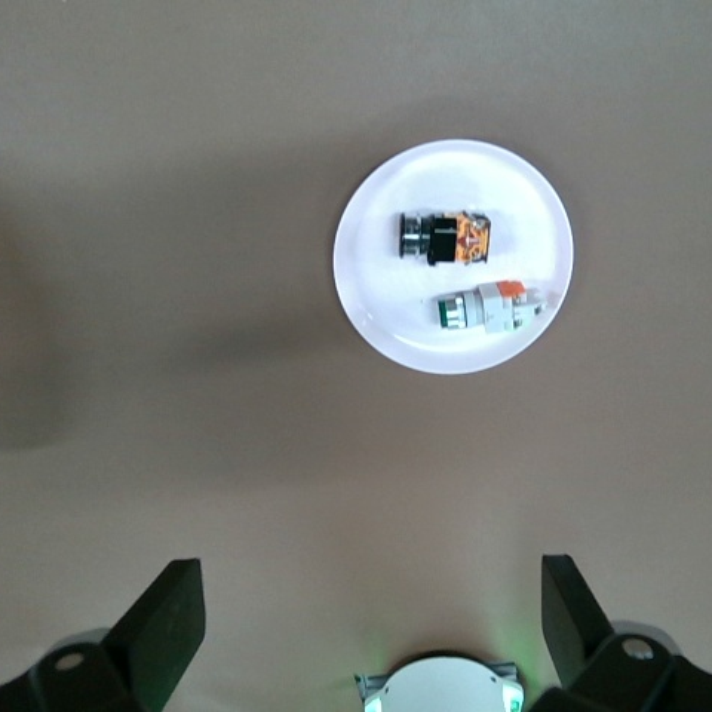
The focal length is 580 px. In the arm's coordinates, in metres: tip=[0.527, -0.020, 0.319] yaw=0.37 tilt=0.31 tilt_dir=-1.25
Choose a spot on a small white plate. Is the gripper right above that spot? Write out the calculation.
Small white plate: at (377, 297)
Going straight down, the gripper lands at: (398, 264)
Offset right in the picture ≈ -0.018 m
Offset up in the picture ≈ -0.026 m
Picture right, in the arm's axes = (cos(yaw), sin(yaw)) = (cos(0.37), sin(0.37)) = (0.932, 0.362)
Picture up, in the arm's axes = (-sin(yaw), cos(yaw)) = (-0.362, 0.932)
Move = offset right · picture right + offset up · picture up = -0.018 · (0.932, 0.362) + (-0.026) · (-0.362, 0.932) = (-0.007, -0.031) m
New position = tip + move = (0.527, -0.020) + (-0.007, -0.031) = (0.520, -0.051) m
Distance to move = √((-0.007)² + (-0.031)²) = 0.032 m
Lined up (within 0.02 m)? 0.032 ≥ 0.02, so no
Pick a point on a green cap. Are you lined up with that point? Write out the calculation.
Green cap: at (484, 309)
Going straight down, the gripper lands at: (398, 264)
Offset right in the picture ≈ 0.065 m
Offset up in the picture ≈ -0.028 m
Picture right, in the arm's axes = (cos(yaw), sin(yaw)) = (cos(0.37), sin(0.37)) = (0.932, 0.362)
Picture up, in the arm's axes = (-sin(yaw), cos(yaw)) = (-0.362, 0.932)
Move = offset right · picture right + offset up · picture up = 0.065 · (0.932, 0.362) + (-0.028) · (-0.362, 0.932) = (0.071, -0.003) m
New position = tip + move = (0.527, -0.020) + (0.071, -0.003) = (0.598, -0.023) m
Distance to move = √(0.071² + (-0.003)²) = 0.071 m
Lined up (within 0.02 m)? 0.071 ≥ 0.02, so no
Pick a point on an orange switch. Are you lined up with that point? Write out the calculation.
Orange switch: at (441, 238)
Going straight down, the gripper lands at: (398, 264)
Offset right in the picture ≈ 0.033 m
Offset up in the picture ≈ 0.026 m
Picture right, in the arm's axes = (cos(yaw), sin(yaw)) = (cos(0.37), sin(0.37)) = (0.932, 0.362)
Picture up, in the arm's axes = (-sin(yaw), cos(yaw)) = (-0.362, 0.932)
Move = offset right · picture right + offset up · picture up = 0.033 · (0.932, 0.362) + 0.026 · (-0.362, 0.932) = (0.021, 0.036) m
New position = tip + move = (0.527, -0.020) + (0.021, 0.036) = (0.548, 0.016) m
Distance to move = √(0.021² + 0.036²) = 0.042 m
Lined up (within 0.02 m)? 0.042 ≥ 0.02, so no
